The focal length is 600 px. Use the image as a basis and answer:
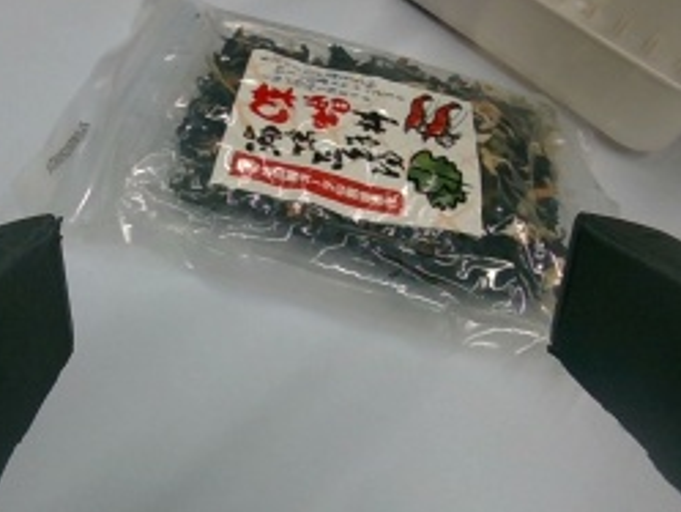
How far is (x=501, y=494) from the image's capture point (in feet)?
0.739

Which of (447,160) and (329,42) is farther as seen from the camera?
(329,42)

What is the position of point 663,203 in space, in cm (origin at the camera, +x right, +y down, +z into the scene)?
(18.4, -3.0, 36.3)

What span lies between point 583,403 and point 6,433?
0.796 feet

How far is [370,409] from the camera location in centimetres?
23.1

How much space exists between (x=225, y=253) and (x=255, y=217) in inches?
0.80

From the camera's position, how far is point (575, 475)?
0.239 m

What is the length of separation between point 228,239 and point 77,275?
6.3cm

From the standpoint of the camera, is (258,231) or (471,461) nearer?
(471,461)

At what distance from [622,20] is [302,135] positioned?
0.312 m

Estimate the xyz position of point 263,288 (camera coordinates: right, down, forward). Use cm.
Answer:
(-3.3, 1.4, 24.9)

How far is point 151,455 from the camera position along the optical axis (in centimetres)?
19.6

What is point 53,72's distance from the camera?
0.967ft

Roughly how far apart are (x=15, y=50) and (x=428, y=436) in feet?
0.912

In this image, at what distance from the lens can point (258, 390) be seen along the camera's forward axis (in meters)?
0.222

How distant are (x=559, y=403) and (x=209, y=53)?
0.240 m

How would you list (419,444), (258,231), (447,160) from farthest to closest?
(447,160), (258,231), (419,444)

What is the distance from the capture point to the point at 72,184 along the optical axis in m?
0.246

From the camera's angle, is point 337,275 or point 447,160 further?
point 447,160

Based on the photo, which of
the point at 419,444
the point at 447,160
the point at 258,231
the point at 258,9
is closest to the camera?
the point at 419,444

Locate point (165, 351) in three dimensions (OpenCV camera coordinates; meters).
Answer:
(-0.067, 0.037, 0.220)

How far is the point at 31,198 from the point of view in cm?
24.1

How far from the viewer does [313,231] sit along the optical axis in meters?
0.256
